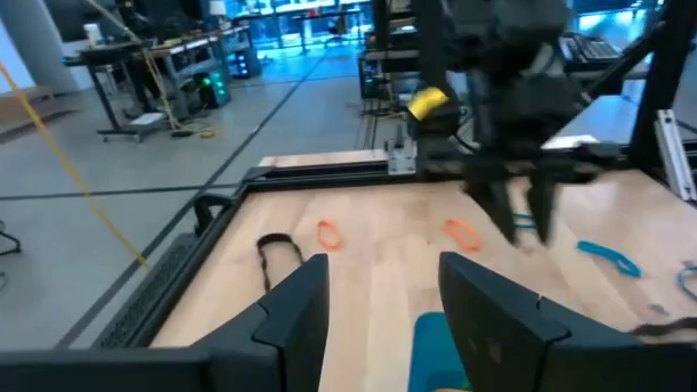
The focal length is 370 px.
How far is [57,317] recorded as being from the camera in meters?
1.68

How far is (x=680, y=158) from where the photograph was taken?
1.860 feet

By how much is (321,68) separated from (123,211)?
12.885 ft

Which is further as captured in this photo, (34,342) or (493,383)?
(34,342)

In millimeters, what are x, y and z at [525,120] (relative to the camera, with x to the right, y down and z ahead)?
(148, -64, 310)

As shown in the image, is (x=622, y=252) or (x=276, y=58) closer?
(x=622, y=252)

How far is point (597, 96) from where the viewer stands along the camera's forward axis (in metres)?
0.58

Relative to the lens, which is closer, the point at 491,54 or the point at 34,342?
the point at 491,54

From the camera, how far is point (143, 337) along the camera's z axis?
0.41m

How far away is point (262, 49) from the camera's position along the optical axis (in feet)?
18.71

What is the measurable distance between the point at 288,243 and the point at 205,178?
8.356ft

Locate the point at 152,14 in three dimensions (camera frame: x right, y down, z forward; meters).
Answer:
(-1.942, -1.800, 3.632)

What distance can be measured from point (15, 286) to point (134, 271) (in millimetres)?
633

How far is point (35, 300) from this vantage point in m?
1.81

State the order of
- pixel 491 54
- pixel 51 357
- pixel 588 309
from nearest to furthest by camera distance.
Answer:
pixel 51 357 → pixel 491 54 → pixel 588 309

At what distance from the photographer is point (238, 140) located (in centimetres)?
354.7

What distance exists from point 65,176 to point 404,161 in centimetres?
362.4

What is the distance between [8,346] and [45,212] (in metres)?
1.46

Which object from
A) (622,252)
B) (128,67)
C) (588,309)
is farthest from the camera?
(128,67)

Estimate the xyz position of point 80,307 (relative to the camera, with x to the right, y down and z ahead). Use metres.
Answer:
(-1.267, 0.526, 1.719)

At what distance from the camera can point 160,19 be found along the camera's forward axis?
3.78m

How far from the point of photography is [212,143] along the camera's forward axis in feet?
11.70

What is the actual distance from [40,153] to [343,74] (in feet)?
12.35
